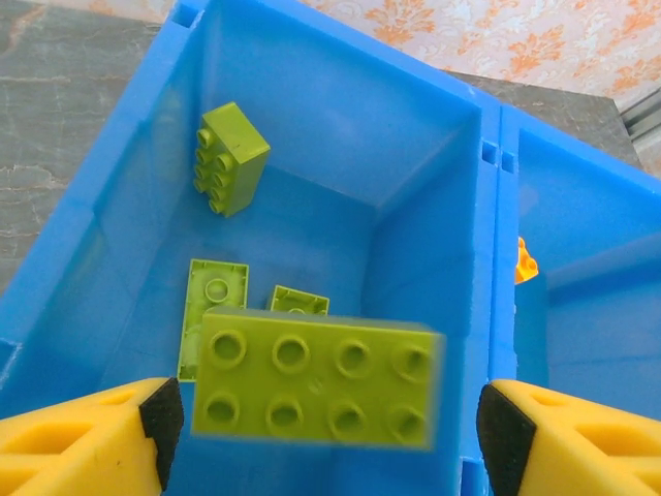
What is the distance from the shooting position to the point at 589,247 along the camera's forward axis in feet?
0.915

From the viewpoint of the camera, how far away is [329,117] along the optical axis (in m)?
0.220

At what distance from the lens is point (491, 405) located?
8.9 centimetres

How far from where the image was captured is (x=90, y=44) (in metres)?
0.262

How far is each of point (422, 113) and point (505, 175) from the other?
2.06 inches

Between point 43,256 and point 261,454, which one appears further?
point 261,454

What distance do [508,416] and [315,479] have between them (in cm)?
16.7

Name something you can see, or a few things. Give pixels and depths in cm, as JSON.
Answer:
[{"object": "lime green brick", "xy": [315, 380], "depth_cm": 9.2}]

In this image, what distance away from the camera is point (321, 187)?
0.914 ft

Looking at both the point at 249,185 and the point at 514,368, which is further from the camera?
the point at 249,185

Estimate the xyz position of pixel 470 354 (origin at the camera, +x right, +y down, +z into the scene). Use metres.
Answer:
(0.053, 0.039, 0.148)

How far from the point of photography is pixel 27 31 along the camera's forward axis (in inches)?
9.89

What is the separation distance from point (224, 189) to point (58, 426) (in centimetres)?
16.5

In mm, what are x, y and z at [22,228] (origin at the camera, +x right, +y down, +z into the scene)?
(-160, -11, 213)

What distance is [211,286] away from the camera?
219mm

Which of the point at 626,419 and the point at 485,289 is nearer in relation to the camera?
the point at 626,419

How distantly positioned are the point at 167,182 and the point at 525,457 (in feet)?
0.594

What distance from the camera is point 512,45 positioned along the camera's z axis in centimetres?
36.3
